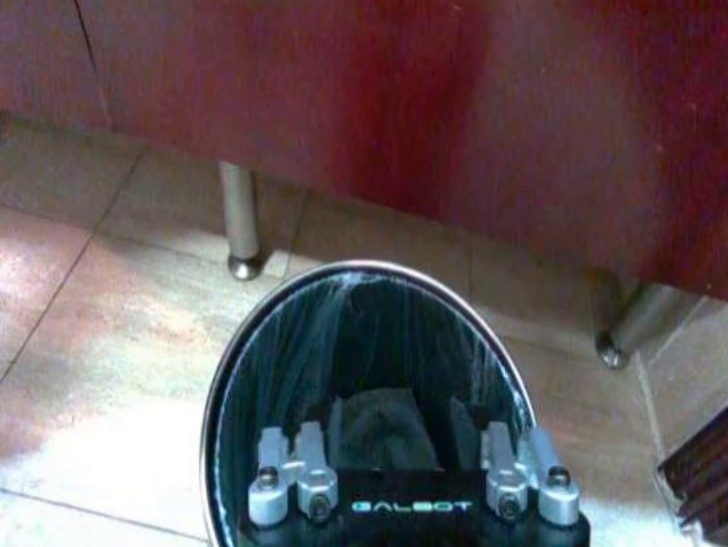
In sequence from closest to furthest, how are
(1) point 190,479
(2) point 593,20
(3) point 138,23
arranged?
1. (2) point 593,20
2. (3) point 138,23
3. (1) point 190,479

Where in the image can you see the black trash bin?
(231, 389)

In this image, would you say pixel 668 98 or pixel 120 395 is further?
pixel 120 395

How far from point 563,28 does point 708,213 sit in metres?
0.25

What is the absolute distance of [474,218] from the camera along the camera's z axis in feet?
1.68

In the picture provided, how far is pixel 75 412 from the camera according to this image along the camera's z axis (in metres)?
0.55

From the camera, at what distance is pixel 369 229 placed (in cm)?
76.8

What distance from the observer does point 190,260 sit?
69.1cm

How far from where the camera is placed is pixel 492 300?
28.51 inches

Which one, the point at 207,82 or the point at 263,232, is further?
the point at 263,232

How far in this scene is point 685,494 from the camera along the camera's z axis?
554 mm

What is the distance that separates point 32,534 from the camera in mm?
476

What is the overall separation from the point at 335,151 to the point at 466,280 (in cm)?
34.4

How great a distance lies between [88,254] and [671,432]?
881 mm

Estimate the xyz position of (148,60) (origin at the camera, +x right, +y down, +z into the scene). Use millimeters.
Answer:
(-225, -166, 460)

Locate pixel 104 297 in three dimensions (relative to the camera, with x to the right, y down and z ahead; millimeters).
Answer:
(-376, 27, 638)

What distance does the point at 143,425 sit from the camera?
21.64 inches

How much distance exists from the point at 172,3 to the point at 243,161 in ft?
0.46
